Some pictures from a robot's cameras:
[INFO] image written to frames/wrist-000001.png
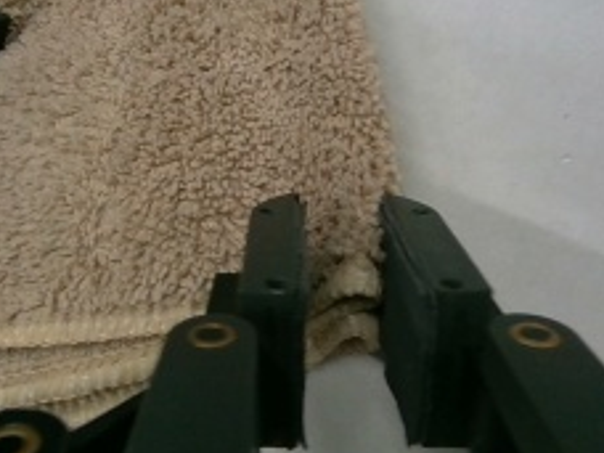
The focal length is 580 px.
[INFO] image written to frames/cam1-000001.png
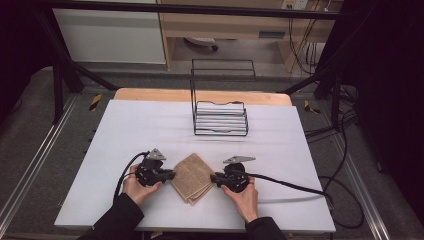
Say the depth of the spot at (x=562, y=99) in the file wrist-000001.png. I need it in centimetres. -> 12.1 centimetres
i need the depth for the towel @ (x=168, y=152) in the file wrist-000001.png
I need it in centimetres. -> 11.5 centimetres
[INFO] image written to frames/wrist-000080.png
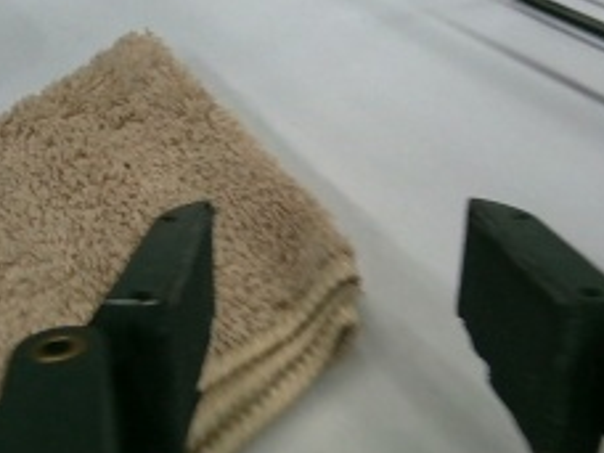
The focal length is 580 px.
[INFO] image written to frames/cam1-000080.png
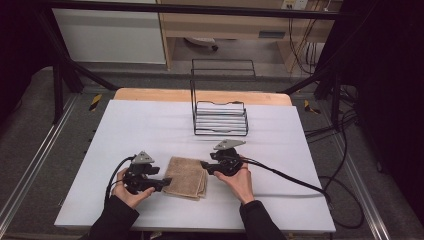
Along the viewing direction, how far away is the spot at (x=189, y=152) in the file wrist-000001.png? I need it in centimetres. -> 11.3 centimetres
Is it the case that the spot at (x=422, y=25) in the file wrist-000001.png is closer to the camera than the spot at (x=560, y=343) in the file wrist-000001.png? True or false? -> false
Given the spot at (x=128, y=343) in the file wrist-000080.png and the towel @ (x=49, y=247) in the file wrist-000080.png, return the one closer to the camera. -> the spot at (x=128, y=343) in the file wrist-000080.png
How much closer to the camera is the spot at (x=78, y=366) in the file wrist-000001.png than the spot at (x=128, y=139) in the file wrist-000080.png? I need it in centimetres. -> 7.7 centimetres
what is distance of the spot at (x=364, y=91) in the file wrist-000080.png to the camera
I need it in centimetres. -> 19.3 centimetres
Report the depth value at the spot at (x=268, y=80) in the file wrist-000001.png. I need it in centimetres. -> 11.7 centimetres
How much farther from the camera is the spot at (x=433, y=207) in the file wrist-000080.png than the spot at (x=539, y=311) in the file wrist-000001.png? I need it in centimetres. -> 6.1 centimetres
